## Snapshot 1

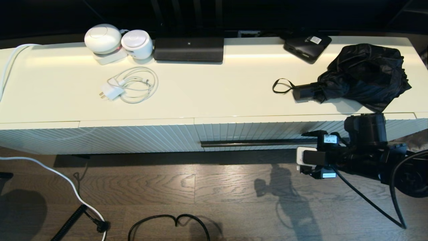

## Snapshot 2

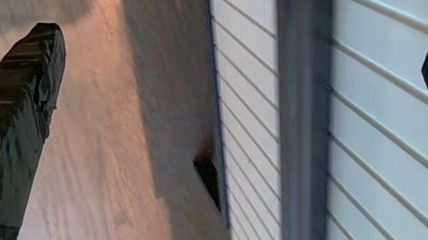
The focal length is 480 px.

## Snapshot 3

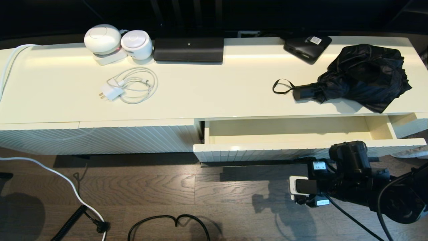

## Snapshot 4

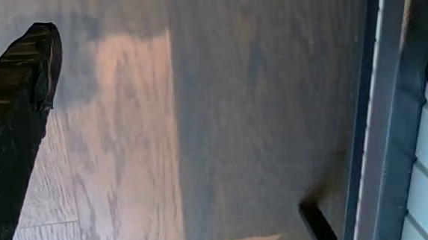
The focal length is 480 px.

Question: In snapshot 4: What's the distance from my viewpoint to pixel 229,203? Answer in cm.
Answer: approx. 50.1 centimetres

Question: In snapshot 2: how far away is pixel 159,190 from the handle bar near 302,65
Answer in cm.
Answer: approx. 37.2 centimetres

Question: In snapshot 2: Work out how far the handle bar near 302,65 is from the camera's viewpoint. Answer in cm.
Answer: approx. 19.0 centimetres

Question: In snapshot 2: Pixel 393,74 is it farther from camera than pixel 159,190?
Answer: nope

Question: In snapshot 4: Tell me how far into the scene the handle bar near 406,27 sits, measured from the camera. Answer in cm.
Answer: approx. 14.5 centimetres

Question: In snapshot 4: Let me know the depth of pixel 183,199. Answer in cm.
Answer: approx. 48.8 centimetres

